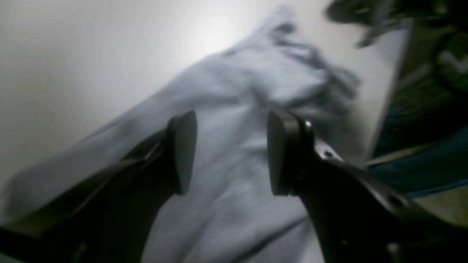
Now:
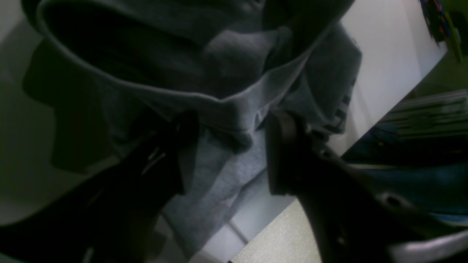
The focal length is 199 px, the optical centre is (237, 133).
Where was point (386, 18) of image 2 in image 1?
[340, 40]
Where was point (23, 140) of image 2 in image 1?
out of view
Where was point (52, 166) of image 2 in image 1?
out of view
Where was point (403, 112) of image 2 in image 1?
[400, 95]
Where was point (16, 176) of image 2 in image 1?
out of view
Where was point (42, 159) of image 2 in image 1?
out of view
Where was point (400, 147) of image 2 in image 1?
[415, 125]
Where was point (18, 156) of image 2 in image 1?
out of view
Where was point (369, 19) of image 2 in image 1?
[325, 52]
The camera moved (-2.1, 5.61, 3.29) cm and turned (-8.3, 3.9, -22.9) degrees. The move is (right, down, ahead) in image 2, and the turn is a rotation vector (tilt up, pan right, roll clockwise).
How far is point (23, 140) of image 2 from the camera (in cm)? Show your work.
Match in image 1: out of view, so can't triangulate
Depth ≈ 10.1 cm
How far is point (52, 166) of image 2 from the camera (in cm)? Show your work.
Match in image 1: out of view, so can't triangulate
Depth ≈ 10.7 cm
